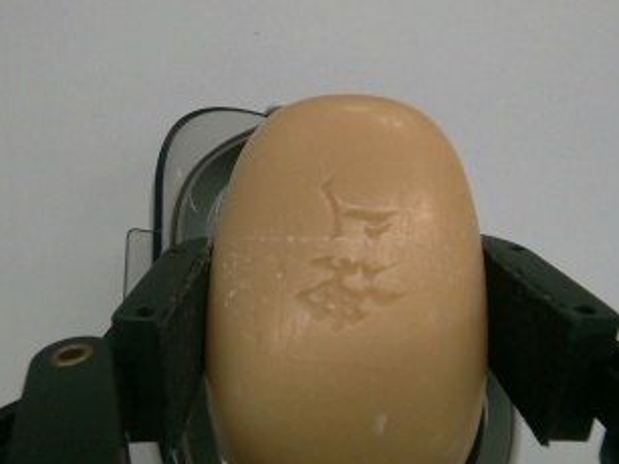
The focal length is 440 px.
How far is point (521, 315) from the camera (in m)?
0.078
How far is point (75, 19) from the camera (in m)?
0.241
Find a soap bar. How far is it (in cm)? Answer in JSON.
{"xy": [345, 337], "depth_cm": 7.4}
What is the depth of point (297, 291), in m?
0.078
